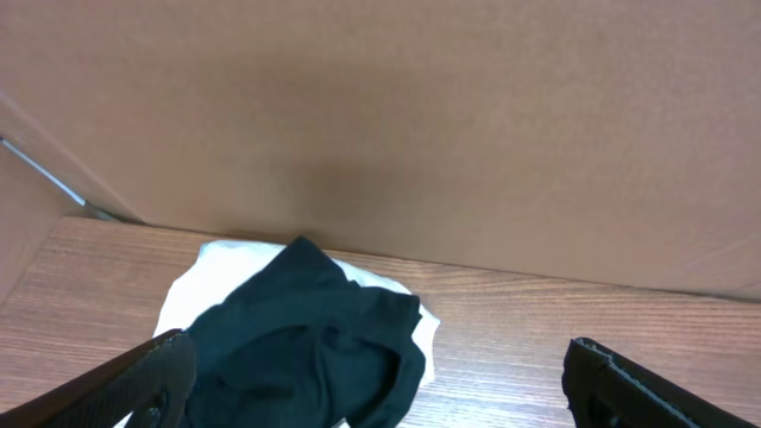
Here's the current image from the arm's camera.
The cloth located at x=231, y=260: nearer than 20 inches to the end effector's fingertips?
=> Yes.
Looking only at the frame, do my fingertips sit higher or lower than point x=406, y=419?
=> Higher.
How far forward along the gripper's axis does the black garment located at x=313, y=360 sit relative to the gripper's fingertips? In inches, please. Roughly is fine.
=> 7
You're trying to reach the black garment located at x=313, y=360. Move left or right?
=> left
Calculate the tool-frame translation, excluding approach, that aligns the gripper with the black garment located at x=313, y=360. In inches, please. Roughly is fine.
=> left 2, down 7
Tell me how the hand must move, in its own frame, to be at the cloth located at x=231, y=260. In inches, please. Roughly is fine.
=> left 6, down 6, forward 11
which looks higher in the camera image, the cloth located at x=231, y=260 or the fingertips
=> The cloth located at x=231, y=260.
